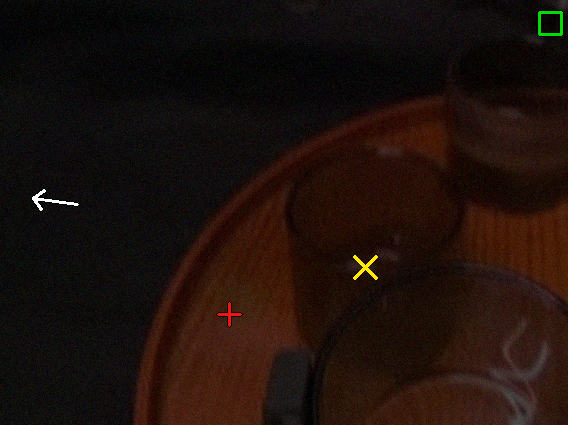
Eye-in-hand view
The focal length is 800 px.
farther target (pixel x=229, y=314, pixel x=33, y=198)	pixel x=33, y=198
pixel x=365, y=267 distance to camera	276 millimetres
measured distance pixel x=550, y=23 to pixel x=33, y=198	261 millimetres
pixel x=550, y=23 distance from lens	318 millimetres
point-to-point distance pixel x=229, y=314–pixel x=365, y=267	86 millimetres
